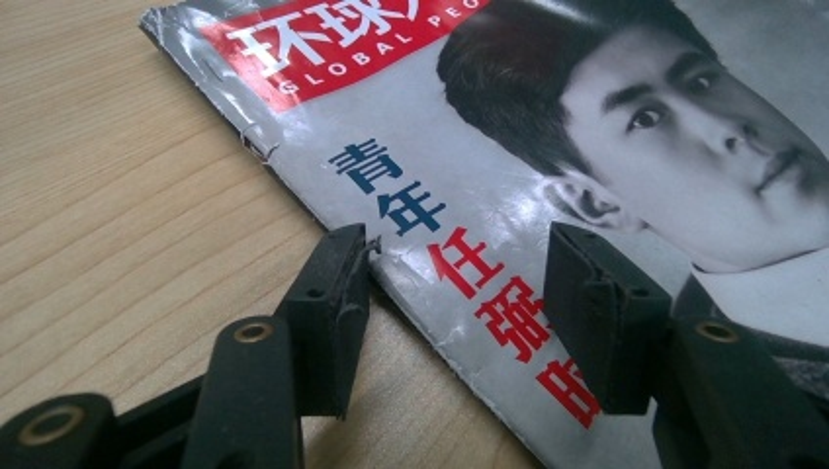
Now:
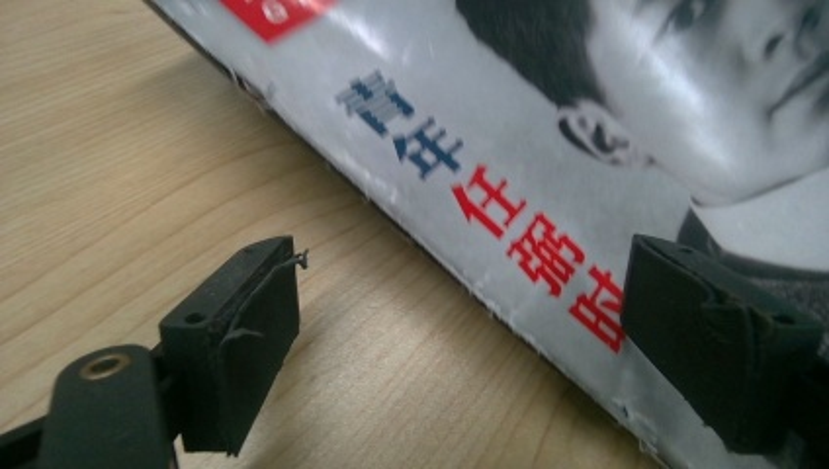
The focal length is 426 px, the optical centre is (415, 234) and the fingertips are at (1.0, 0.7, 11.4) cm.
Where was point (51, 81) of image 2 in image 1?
[57, 43]
